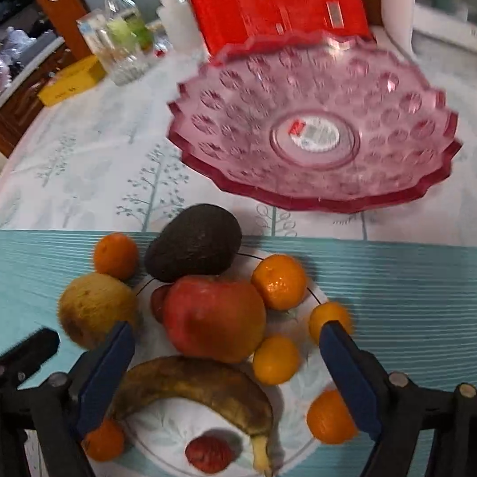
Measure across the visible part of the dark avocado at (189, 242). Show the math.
Actual size ≈ 7.4 cm
Edge pixels: (147, 250), (241, 233)
Size in the image = √((241 - 147)² + (250 - 233)²) = 96 px
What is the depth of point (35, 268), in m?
0.285
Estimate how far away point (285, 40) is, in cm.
25.9
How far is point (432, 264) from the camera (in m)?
0.183
